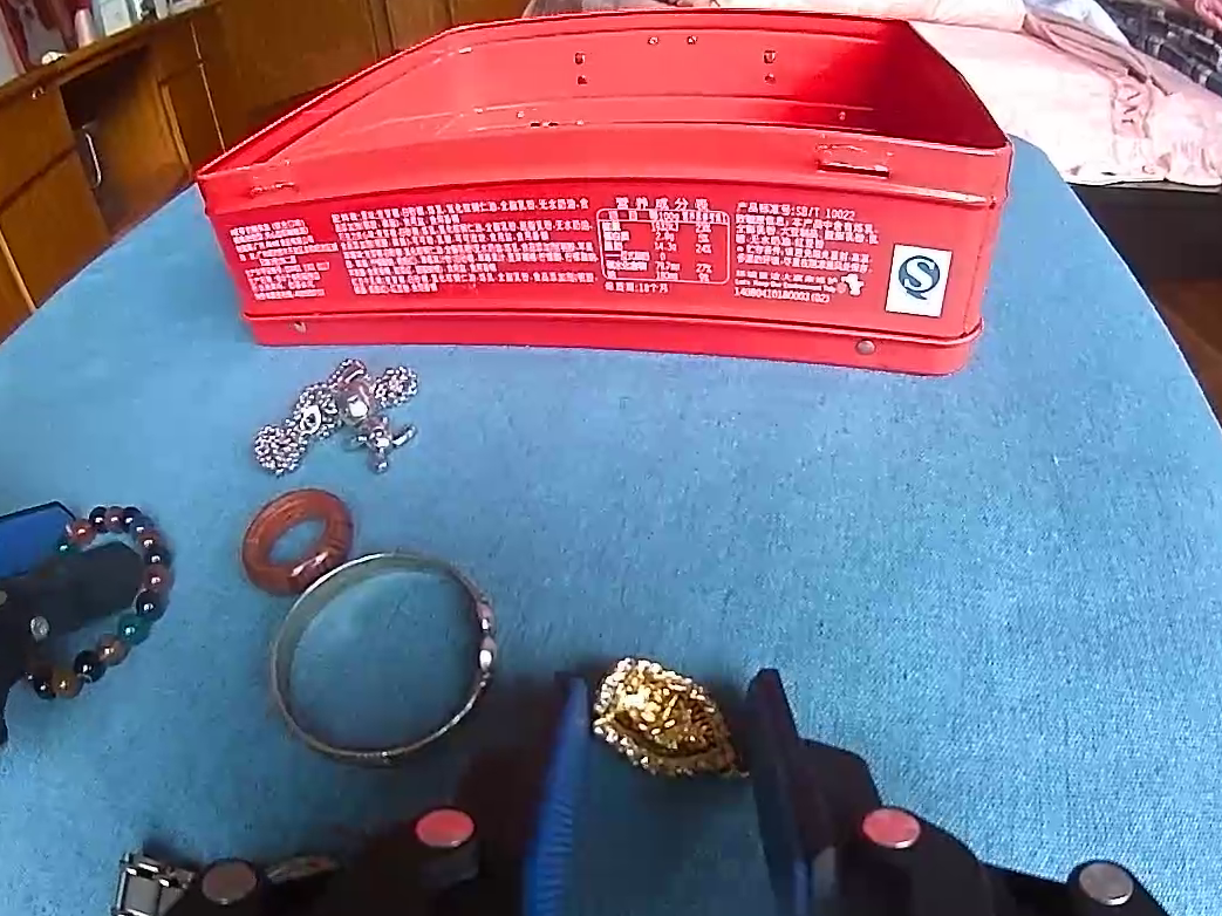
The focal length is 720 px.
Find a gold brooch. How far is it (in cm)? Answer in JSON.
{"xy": [666, 719], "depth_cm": 12.4}
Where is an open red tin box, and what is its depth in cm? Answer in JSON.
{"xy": [618, 223], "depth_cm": 17.5}
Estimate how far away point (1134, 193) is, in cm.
102.0
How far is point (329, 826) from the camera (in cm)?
11.3
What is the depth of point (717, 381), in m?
0.19
